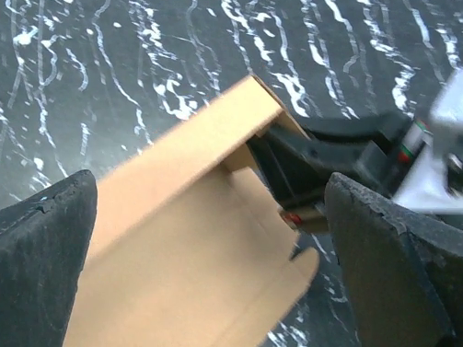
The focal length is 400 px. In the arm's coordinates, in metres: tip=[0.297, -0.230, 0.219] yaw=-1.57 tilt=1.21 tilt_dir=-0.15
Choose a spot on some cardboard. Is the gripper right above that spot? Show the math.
Cardboard: pixel (195, 280)
Where the gripper would land: (161, 199)
Gap right in the image: about 0.068 m
Gap up in the image: about -0.049 m
Image right, in the arm's axes = (cos(yaw), sin(yaw)) = (cos(-1.57), sin(-1.57)) = (0.001, -1.000)
Image up, in the arm's axes = (-sin(yaw), cos(yaw)) = (1.000, 0.001)
Move = gap right * image right + gap up * image up = 0.068 * (0.001, -1.000) + (-0.049) * (1.000, 0.001) = (-0.049, -0.068) m
Goal = tip + move = (0.297, -0.230) + (-0.049, -0.068) = (0.248, -0.298) m
Distance to move = sqrt((-0.049)^2 + (-0.068)^2) = 0.084 m
Lined up (within 0.02 m)? 0.084 >= 0.02, so no
